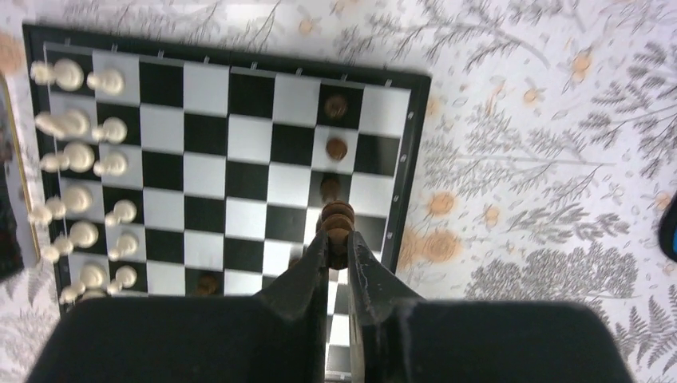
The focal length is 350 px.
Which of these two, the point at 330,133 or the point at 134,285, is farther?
the point at 134,285

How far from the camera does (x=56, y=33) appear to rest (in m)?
0.232

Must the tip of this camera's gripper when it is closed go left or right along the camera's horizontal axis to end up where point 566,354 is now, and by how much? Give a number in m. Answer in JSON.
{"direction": "right", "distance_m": 0.021}

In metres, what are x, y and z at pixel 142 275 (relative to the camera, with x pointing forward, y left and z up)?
(0.286, 0.166, -0.067)

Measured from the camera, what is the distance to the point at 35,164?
0.275 metres

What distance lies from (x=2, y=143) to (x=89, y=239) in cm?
9.5

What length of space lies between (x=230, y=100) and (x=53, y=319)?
0.273m

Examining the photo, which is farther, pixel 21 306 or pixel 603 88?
pixel 21 306

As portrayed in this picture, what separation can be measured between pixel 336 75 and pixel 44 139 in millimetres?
221

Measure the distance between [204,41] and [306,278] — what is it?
0.226 m

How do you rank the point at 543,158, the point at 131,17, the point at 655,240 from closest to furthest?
the point at 131,17
the point at 543,158
the point at 655,240

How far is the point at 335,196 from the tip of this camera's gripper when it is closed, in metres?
0.116

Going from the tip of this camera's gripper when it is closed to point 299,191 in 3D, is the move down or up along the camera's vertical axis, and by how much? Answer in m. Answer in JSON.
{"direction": "up", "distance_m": 0.022}

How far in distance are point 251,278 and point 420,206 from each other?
15.2 centimetres

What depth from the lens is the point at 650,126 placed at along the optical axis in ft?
0.879

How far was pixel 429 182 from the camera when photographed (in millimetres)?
281

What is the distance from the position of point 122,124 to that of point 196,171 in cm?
6.1

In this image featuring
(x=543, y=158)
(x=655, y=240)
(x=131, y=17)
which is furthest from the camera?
(x=655, y=240)

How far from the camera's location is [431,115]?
265 millimetres

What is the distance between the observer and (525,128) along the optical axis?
268mm

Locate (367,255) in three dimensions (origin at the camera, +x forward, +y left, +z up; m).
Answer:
(0.111, -0.008, -0.019)

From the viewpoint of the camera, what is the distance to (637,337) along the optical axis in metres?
0.326

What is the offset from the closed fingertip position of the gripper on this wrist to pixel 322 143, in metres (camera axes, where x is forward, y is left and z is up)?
(0.105, 0.014, 0.057)

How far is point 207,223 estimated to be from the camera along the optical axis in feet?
0.894

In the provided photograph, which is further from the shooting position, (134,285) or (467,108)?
(134,285)

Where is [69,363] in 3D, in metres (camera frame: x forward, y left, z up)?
(0.030, 0.024, -0.015)

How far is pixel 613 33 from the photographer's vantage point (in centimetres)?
24.9
